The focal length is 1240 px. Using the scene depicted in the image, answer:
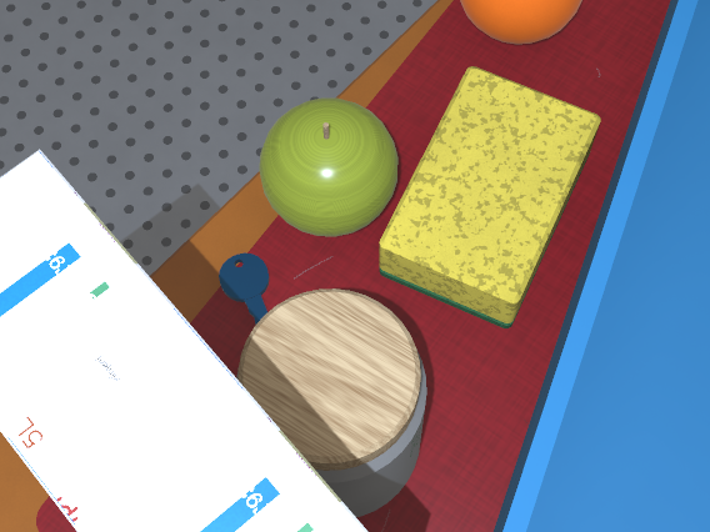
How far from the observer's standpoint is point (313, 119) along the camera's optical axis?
1.761ft

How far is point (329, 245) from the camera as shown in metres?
0.575

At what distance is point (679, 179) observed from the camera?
22.92 inches

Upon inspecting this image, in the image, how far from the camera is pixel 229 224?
581mm

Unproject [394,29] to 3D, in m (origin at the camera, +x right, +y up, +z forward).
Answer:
(0.046, 0.278, 1.454)

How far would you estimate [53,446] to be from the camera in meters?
0.320

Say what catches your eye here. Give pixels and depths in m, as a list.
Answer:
- jar (341, 390): 0.448 m
- sponge (488, 196): 0.545 m
- key (245, 282): 0.565 m

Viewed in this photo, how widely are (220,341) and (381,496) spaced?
108 mm

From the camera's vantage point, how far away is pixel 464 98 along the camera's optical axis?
56.4 centimetres

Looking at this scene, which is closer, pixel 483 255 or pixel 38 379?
pixel 38 379

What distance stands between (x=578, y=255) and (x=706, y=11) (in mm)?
149

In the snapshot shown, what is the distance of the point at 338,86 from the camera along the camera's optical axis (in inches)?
56.11

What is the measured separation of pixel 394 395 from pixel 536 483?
64mm

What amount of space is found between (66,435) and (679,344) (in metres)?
0.317

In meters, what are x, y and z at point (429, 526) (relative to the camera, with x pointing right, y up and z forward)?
(0.031, -0.110, 0.525)

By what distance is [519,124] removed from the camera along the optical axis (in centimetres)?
55.8
